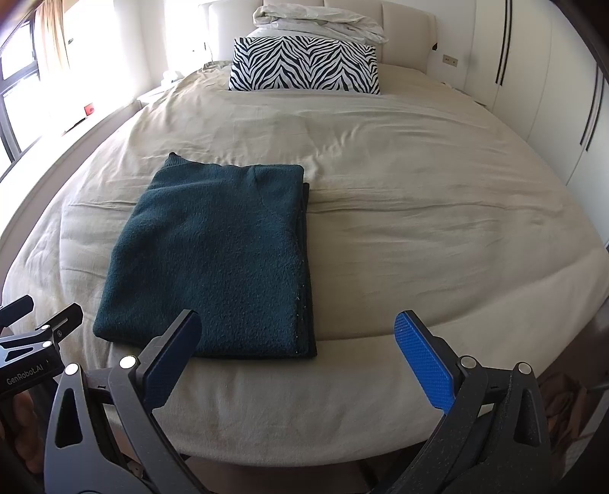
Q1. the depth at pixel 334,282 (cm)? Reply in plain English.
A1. Pixel 334,282 has a depth from the camera of 22.2 cm.

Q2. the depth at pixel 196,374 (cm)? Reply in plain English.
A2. Pixel 196,374 has a depth from the camera of 16.4 cm.

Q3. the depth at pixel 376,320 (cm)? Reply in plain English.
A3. Pixel 376,320 has a depth from the camera of 19.6 cm.

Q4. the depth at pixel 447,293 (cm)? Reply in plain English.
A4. Pixel 447,293 has a depth from the camera of 21.0 cm.

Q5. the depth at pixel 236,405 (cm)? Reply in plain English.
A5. Pixel 236,405 has a depth from the camera of 14.8 cm.

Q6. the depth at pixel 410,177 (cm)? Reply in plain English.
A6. Pixel 410,177 has a depth from the camera of 34.5 cm.

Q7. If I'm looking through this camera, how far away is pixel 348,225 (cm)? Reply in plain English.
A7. The distance between the lens and pixel 348,225 is 27.1 cm.

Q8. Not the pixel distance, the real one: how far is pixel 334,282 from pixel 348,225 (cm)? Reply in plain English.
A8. The estimated distance from pixel 348,225 to pixel 334,282 is 8.0 cm.

